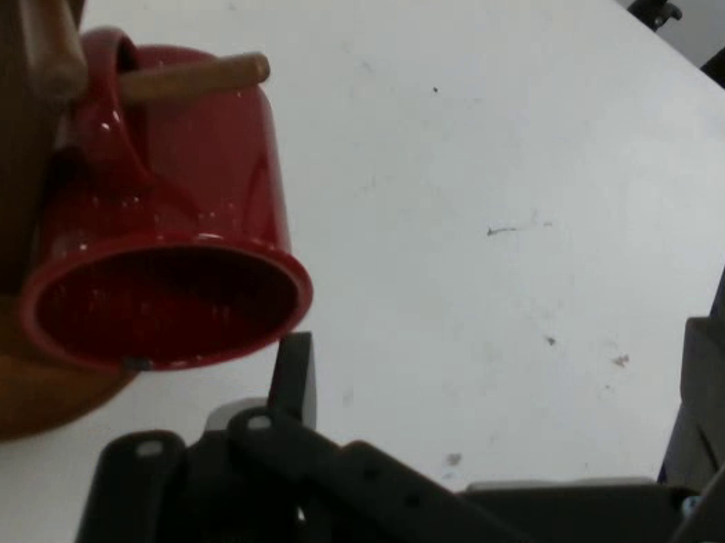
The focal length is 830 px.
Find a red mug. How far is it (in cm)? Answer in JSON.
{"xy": [167, 270], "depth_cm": 33.2}
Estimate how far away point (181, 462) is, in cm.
12.9
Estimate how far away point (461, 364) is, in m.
0.434
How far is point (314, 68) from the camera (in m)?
0.492
